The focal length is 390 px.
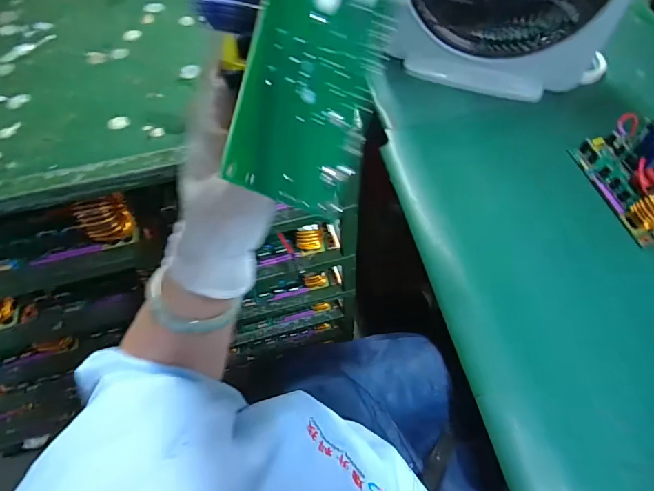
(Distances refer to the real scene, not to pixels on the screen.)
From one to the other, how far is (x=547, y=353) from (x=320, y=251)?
0.348m

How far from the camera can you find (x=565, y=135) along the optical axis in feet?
2.035

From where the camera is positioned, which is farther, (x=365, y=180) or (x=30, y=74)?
(x=365, y=180)

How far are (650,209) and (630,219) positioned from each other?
1.39 inches

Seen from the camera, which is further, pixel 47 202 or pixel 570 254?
pixel 570 254

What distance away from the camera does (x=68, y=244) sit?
45.1 centimetres

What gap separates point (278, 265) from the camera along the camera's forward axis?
0.553m

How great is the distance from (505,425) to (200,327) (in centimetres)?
37.9

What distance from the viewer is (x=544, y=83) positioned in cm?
65.6

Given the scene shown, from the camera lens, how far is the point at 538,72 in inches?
25.48

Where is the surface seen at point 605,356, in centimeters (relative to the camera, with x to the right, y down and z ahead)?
(40.0, 15.9, 52.5)

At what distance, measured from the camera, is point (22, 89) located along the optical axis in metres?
0.409

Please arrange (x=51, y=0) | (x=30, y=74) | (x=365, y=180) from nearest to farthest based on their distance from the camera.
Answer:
1. (x=30, y=74)
2. (x=51, y=0)
3. (x=365, y=180)

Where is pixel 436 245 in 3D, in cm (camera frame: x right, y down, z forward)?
(16.5, 0.1, 56.8)

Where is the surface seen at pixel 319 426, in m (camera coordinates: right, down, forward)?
(-0.004, 0.128, 0.278)

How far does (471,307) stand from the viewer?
0.523 meters

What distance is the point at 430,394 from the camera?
0.527 meters

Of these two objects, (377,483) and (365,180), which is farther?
(365,180)

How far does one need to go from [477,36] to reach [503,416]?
59.2 centimetres

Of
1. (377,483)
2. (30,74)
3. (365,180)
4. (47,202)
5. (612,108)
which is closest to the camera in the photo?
(377,483)

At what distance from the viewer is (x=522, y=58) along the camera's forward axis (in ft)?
2.123

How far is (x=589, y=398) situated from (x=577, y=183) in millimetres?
326

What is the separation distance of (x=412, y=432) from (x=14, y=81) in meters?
0.609
